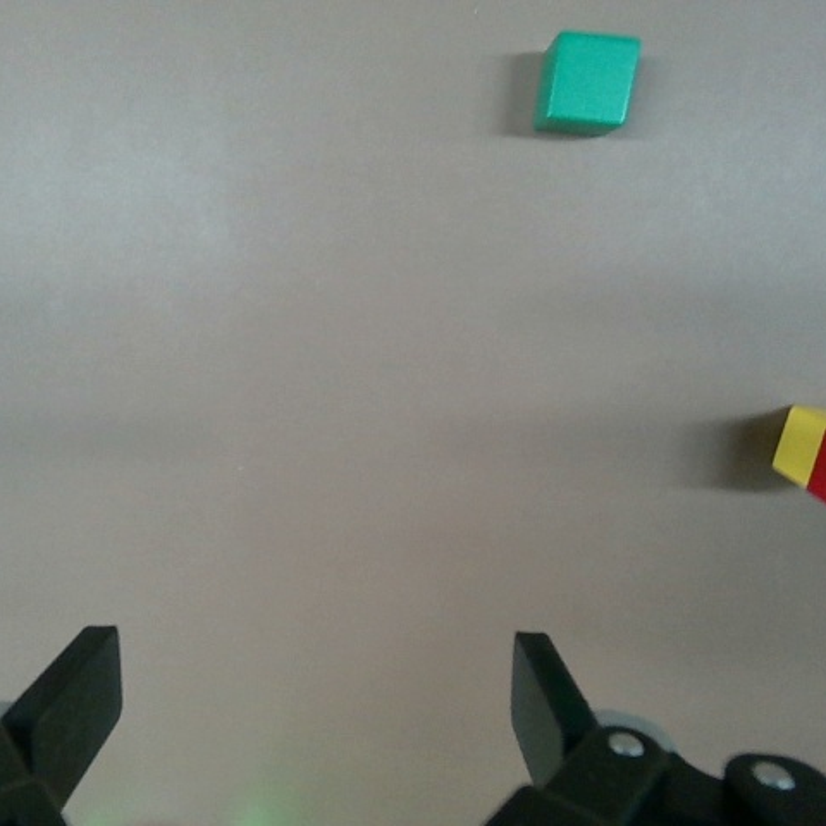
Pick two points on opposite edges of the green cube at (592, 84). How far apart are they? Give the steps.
True size ~ 5.4 cm
Edge pixels: (541, 77), (630, 90)
Size in pixels = sqrt((630 - 541)**2 + (90 - 77)**2) = 90 px
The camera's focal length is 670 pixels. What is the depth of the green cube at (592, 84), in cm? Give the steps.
Depth = focal length * true size / size in pixels = 670 * 5.4 / 90 = 40.2 cm
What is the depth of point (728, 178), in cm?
45.6
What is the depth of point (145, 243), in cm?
49.9
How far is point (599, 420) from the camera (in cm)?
50.9
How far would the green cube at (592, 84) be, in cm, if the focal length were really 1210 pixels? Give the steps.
Depth = focal length * true size / size in pixels = 1210 * 5.4 / 90 = 72.6 cm
